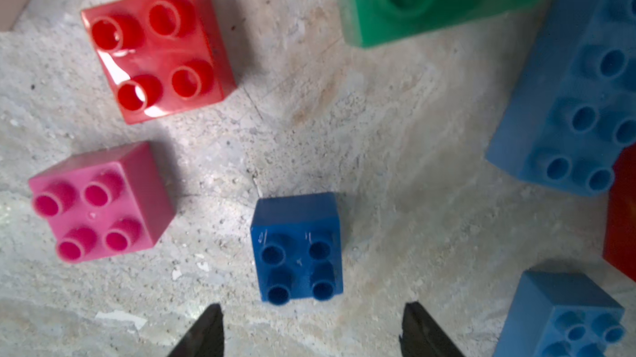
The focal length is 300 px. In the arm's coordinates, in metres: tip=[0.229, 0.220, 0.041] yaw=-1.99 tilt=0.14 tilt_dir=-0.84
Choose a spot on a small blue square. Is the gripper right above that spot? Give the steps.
Small blue square: pixel (296, 247)
Where the gripper would land: (308, 285)
Offset right in the picture ≈ -0.003 m
Offset up in the picture ≈ 0.013 m
Picture right, in the arm's axes = (cos(yaw), sin(yaw)) = (cos(-1.99), sin(-1.99)) = (-0.407, -0.913)
Picture up, in the arm's axes = (-sin(yaw), cos(yaw)) = (0.913, -0.407)
Move = offset right × picture right + offset up × picture up = -0.003 × (-0.407, -0.913) + 0.013 × (0.913, -0.407) = (0.013, -0.003) m
New position = tip + move = (0.229, 0.220) + (0.013, -0.003) = (0.242, 0.217) m
Distance to move = √(0.013² + (-0.003)²) = 0.013 m
Lined up (within 0.02 m)? 0.013 < 0.02, so yes
